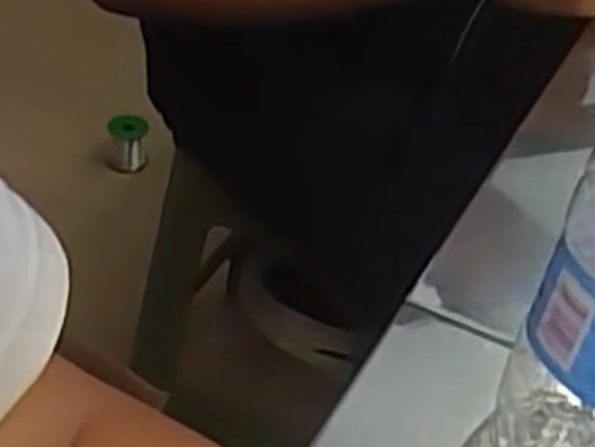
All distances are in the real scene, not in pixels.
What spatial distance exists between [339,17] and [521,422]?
39.9cm

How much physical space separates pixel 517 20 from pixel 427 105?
4.07 inches

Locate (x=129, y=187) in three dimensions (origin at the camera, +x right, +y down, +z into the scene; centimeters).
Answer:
(-27.0, -5.7, 168.1)

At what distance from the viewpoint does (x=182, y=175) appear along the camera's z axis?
105.1 cm

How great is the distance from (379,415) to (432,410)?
0.02 m

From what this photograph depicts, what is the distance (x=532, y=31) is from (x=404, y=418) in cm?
36.7

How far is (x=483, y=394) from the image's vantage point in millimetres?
445

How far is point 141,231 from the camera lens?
1.69 m

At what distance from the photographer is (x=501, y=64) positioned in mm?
745

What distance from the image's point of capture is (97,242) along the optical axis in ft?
5.77

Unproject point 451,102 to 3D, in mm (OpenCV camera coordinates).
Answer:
(111, -88, 781)

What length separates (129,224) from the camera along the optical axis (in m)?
1.70

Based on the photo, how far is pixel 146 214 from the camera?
5.479 feet

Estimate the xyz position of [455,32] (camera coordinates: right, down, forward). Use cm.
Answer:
(10.7, -13.1, 73.7)

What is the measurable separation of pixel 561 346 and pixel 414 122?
0.44 m

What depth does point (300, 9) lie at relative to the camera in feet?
2.51

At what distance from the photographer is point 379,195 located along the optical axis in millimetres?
915

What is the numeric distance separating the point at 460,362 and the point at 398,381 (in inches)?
1.13
